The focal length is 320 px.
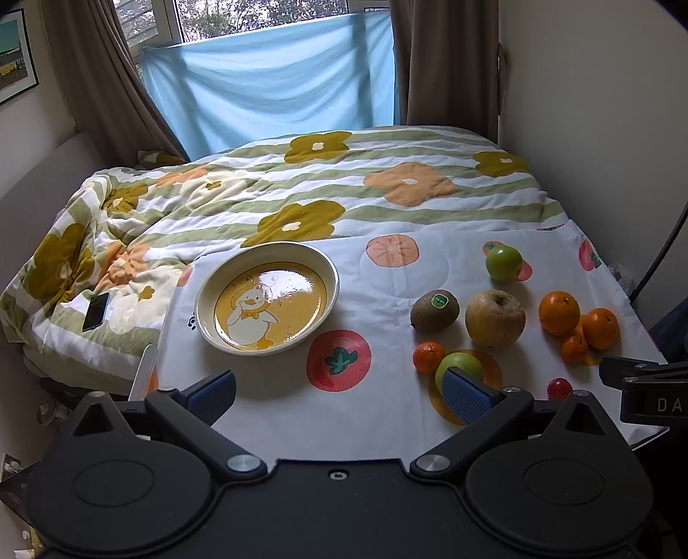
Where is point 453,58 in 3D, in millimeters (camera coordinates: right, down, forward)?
(536, -1122, 1112)

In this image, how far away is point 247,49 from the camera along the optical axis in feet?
3.850

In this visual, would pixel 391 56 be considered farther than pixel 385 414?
Yes

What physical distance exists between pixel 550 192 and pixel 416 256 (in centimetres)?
100.3

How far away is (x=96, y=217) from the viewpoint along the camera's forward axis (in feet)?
2.872

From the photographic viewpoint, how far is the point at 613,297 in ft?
1.085

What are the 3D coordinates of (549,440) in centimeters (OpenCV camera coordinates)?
(5.2, 3.5, 6.1)

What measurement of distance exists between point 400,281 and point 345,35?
4.748ft

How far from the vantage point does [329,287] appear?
0.424 metres

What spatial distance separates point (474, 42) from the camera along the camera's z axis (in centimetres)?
102.7

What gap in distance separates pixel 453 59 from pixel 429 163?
67.8cm

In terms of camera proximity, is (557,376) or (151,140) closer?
(557,376)

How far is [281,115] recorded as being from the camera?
145.9 cm

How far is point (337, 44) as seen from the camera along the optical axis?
120.4cm

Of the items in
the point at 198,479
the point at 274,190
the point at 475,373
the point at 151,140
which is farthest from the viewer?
the point at 151,140

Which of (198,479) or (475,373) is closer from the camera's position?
(198,479)

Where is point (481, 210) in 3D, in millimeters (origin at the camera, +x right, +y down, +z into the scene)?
(415, -254, 836)

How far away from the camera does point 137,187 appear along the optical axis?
1.127m

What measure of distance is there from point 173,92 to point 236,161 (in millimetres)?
689

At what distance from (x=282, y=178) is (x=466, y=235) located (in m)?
0.793

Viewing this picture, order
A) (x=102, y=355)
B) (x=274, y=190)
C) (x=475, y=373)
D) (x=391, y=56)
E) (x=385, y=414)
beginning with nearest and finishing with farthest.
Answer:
(x=475, y=373), (x=385, y=414), (x=102, y=355), (x=274, y=190), (x=391, y=56)

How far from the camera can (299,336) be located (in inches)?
14.04

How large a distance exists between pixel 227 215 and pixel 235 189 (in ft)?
0.504
